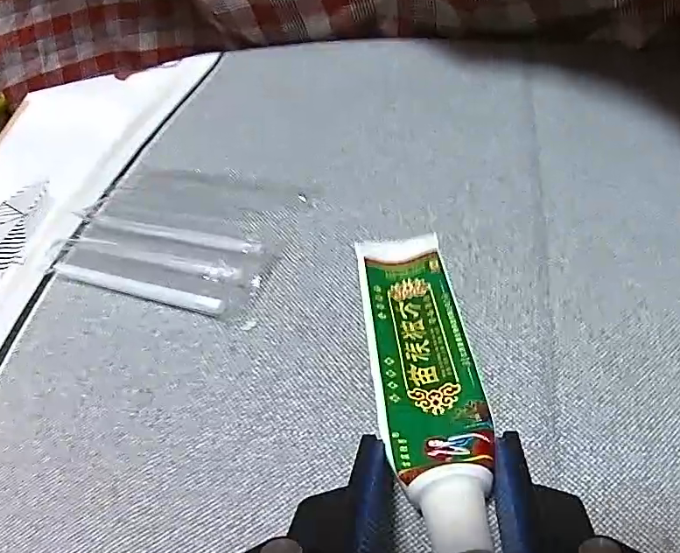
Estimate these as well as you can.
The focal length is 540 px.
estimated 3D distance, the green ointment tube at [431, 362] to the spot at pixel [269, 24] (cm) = 28.4
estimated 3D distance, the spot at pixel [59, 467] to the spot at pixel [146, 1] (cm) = 39.4
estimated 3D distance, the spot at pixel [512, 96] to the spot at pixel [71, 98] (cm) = 28.1
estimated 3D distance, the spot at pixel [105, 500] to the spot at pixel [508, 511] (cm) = 11.0
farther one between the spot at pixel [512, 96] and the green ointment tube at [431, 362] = spot at pixel [512, 96]
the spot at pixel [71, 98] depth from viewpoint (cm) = 32.1
